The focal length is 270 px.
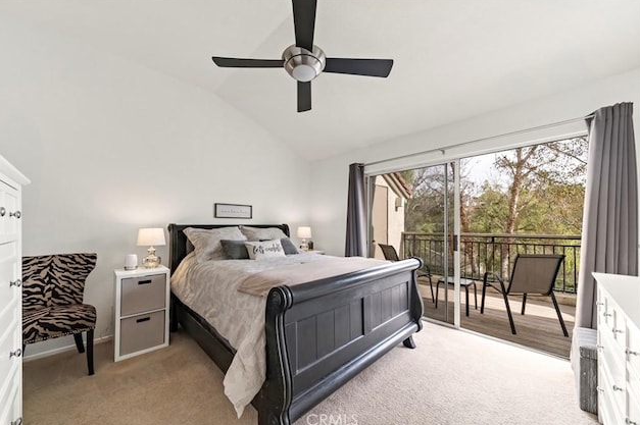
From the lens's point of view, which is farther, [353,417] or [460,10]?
[460,10]

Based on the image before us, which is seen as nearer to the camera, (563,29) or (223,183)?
(563,29)

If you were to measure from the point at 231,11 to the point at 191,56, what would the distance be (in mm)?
903

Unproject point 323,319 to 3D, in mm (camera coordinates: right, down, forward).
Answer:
(19, 706, 1802)

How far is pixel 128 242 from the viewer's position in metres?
3.09

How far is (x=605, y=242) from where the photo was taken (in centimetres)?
222

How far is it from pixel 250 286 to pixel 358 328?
88cm

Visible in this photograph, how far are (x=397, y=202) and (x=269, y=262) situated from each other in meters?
2.18

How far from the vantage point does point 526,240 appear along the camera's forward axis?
4286 millimetres

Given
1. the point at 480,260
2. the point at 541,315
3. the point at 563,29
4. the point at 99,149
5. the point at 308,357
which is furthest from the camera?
the point at 480,260

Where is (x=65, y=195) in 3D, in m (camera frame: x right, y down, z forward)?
(-2.54, -0.17, 2.72)

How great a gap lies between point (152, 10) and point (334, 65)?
1798mm

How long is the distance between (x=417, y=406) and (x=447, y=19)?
2892mm

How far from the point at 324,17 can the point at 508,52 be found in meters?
1.60

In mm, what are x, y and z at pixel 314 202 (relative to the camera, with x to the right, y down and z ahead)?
(-96, -186, 5027)

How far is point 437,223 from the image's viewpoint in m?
3.54

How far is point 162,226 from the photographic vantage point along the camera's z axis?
3.35m

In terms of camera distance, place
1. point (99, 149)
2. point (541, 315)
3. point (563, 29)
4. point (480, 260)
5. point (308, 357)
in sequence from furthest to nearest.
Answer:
point (480, 260) → point (541, 315) → point (99, 149) → point (563, 29) → point (308, 357)

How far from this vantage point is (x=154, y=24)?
8.53ft

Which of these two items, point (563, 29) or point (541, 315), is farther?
point (541, 315)

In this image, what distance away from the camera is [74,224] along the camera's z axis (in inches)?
109

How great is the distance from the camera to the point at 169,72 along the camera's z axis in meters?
3.34

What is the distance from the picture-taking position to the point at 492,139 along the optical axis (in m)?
2.96
